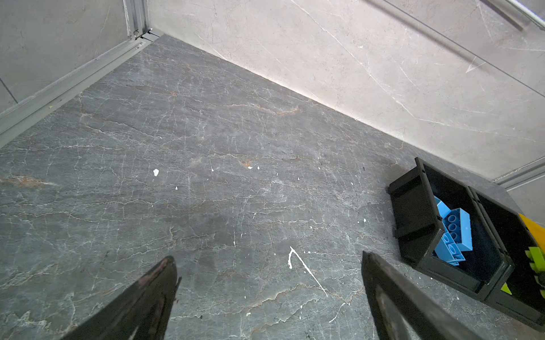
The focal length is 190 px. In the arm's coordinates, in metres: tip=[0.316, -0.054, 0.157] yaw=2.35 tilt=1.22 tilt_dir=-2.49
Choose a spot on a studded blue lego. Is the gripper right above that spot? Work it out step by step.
Studded blue lego: at (457, 222)
Spot straight below the gripper: (223, 310)
Gap right in the picture ≈ 0.364 m
Gap up in the picture ≈ 0.115 m
Picture right, in the arm's axes = (cos(yaw), sin(yaw)) = (cos(2.35), sin(2.35)) = (-0.703, 0.711)
Picture up, in the arm's axes = (-sin(yaw), cos(yaw)) = (-0.711, -0.703)
Move = gap right × picture right + gap up × picture up = 0.364 × (-0.703, 0.711) + 0.115 × (-0.711, -0.703) = (-0.338, 0.178) m
Target = tip + move = (0.316, -0.054) + (-0.338, 0.178) = (-0.022, 0.124) m
Distance to move = √((-0.338)² + 0.178²) = 0.382 m
Lined up (within 0.02 m)? 0.382 ≥ 0.02, so no
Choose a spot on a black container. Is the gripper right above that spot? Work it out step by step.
Black container: at (474, 278)
Spot straight below the gripper: (223, 310)
Gap right in the picture ≈ 0.354 m
Gap up in the picture ≈ 0.040 m
Picture right, in the arm's axes = (cos(yaw), sin(yaw)) = (cos(2.35), sin(2.35)) = (-0.703, 0.711)
Picture up, in the arm's axes = (-sin(yaw), cos(yaw)) = (-0.711, -0.703)
Move = gap right × picture right + gap up × picture up = 0.354 × (-0.703, 0.711) + 0.040 × (-0.711, -0.703) = (-0.277, 0.224) m
Target = tip + move = (0.316, -0.054) + (-0.277, 0.224) = (0.039, 0.170) m
Distance to move = √((-0.277)² + 0.224²) = 0.356 m
Lined up (within 0.02 m)? 0.356 ≥ 0.02, so no
